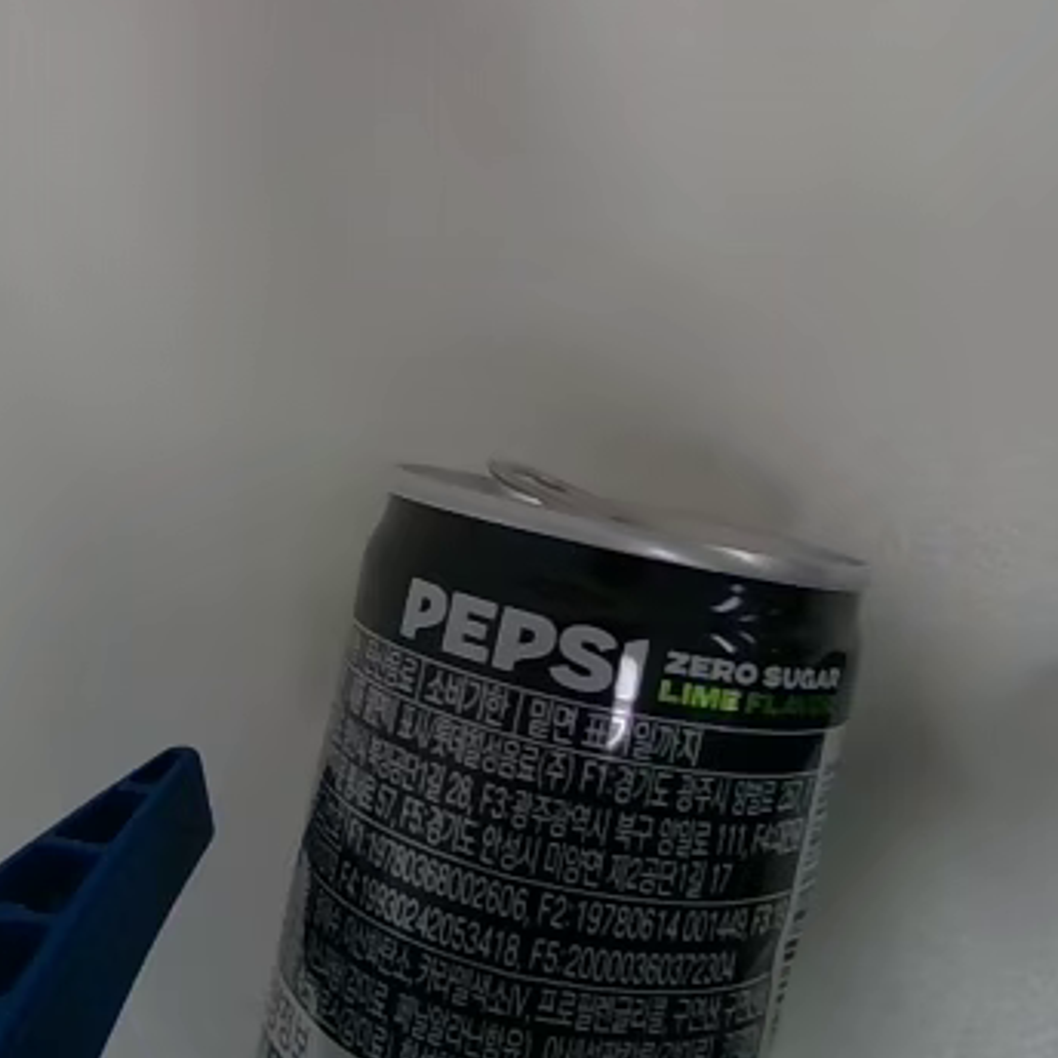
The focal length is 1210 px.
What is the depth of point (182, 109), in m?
0.16
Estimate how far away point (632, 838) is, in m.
0.10
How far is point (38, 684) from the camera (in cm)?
15.2
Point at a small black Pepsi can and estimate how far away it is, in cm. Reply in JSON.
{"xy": [552, 948], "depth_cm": 10.3}
